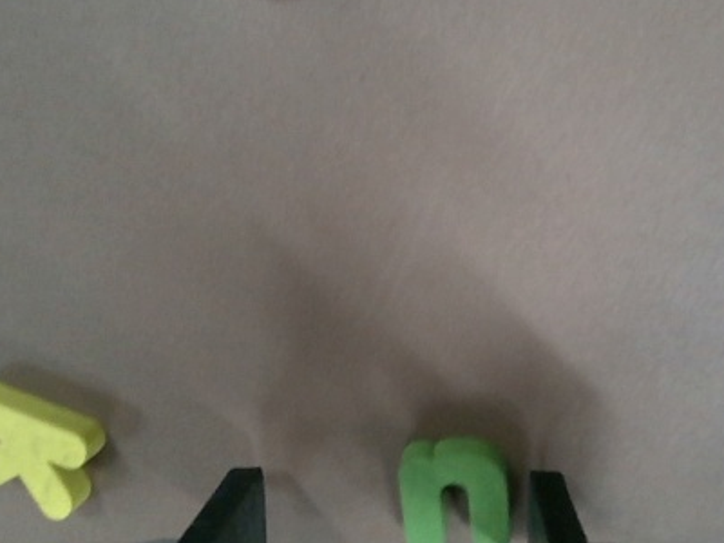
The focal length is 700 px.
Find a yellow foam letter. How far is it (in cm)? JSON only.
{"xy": [26, 442], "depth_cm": 15.2}
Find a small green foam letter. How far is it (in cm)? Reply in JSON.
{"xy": [422, 502], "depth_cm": 14.5}
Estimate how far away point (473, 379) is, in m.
0.15
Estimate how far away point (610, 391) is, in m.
0.15
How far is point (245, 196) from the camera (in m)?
0.14
